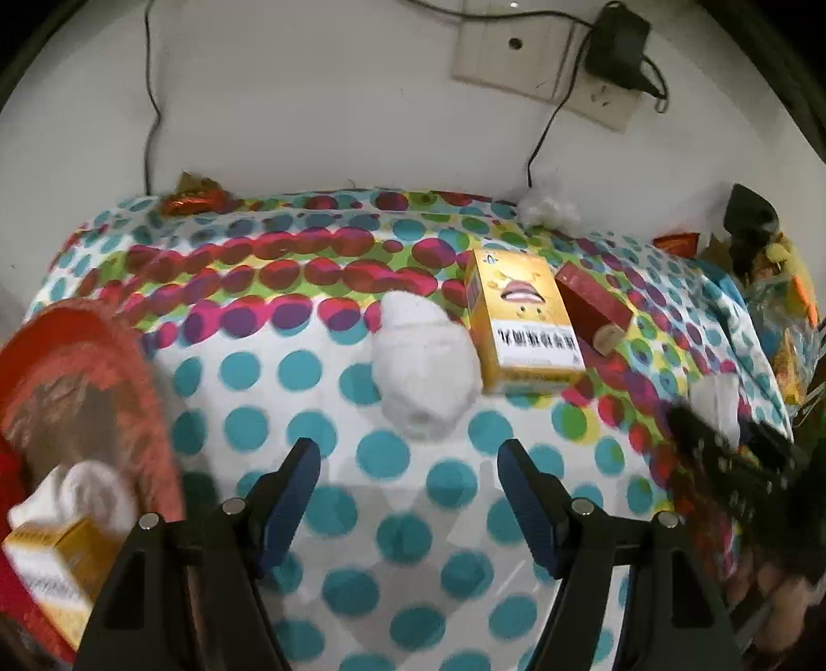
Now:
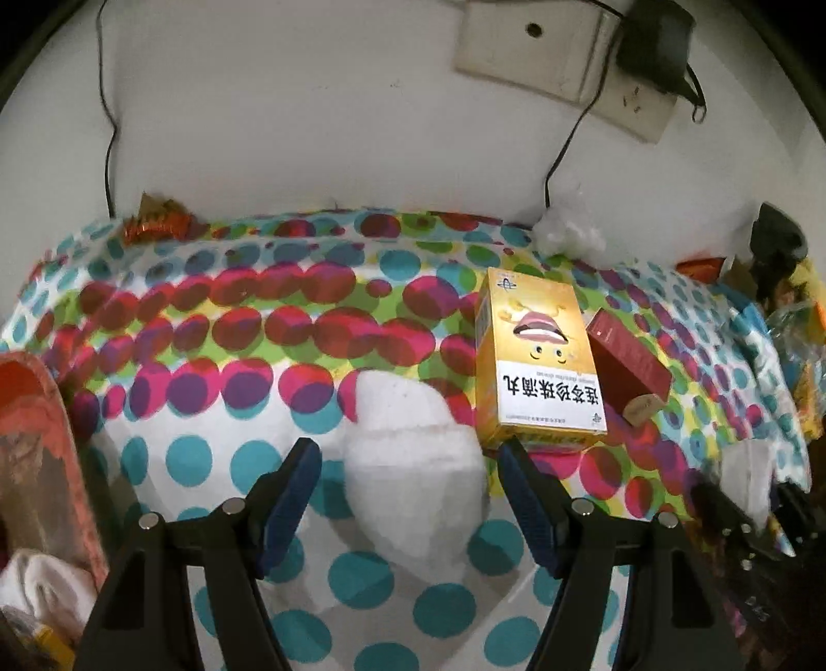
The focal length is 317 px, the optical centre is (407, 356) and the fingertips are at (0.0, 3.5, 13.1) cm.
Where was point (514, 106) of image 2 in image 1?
[500, 105]
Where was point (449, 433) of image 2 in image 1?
[450, 327]
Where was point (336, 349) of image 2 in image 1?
[361, 287]
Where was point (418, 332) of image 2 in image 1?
[424, 277]
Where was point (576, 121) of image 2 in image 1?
[552, 115]
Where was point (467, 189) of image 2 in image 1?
[462, 173]
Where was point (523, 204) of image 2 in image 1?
[509, 185]
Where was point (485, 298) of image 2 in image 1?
[474, 270]
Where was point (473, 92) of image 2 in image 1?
[467, 95]
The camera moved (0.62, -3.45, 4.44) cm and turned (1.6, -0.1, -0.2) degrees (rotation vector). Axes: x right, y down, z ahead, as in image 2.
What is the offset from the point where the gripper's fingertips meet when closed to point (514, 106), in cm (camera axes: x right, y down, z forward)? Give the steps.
Match in image 1: (500, 105)
Lens distortion: noticeable, but triangulation still works here
Without the rotation = (500, 105) rotated by (-1.6, 0.1, 0.2) degrees = (499, 119)
Parallax in x = 499 − 514 = -15 px
Pixels from centre = 499 − 407 = 92 px
Depth = (focal length × move right − pixels from centre × move ahead) ÷ parallax = (317 × 0.62 − 92 × 4.44) ÷ (-15) = (196.54 − 408.48) ÷ (-15) = -211.94 ÷ (-15) = 14.1 cm
Right of the camera ≈ 6.6 cm
Down from the camera ≈ -15.4 cm
From the fingertips = (right, down, depth) − fingertips = (6.6, -15.4, 14.1) − (0.0, 3.5, 13.1) = (6.6, -18.9, 1.0) cm
Between the fingers? no
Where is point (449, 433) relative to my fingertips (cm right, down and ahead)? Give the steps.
Match in image 1: (450, 327)
Lens distortion: small
Without the rotation = (450, 327) rotated by (-1.6, 0.1, 0.2) degrees = (451, 336)
Parallax in y = 336 − 433 = -97 px
Pixels from centre = 336 − 356 = -20 px
Depth = (focal length × move down − pixels from centre × move ahead) ÷ parallax = (317 × (-3.45) − (-20) × 4.44) ÷ (-97) = (-1093.65 − (-88.8)) ÷ (-97) = -1004.85 ÷ (-97) = 10.4 cm
Right of the camera = (x − centre x) × depth ÷ focal length = (449 − 407) × 10.4 ÷ 317 = 1.4 cm
Down from the camera = (y − centre y) × depth ÷ focal length = (433 − 356) × 10.4 ÷ 317 = 2.5 cm
From the fingertips = (right, down, depth) − fingertips = (1.4, 2.5, 10.4) − (0.0, 3.5, 13.1) = (1.4, -1.0, -2.7) cm
Between the fingers? maybe
